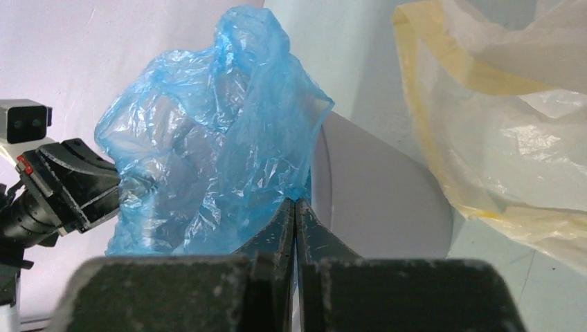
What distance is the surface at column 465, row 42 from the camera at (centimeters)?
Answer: 17.2 cm.
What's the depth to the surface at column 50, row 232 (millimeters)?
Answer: Somewhere near 348 mm.
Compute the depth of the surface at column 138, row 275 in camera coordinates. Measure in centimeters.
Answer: I'd estimate 3.3 cm.
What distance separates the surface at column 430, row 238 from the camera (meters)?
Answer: Looks like 0.296 m.
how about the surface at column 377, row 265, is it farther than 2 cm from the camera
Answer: yes
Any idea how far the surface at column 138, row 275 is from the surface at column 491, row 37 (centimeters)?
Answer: About 18.8 cm, straight-line.
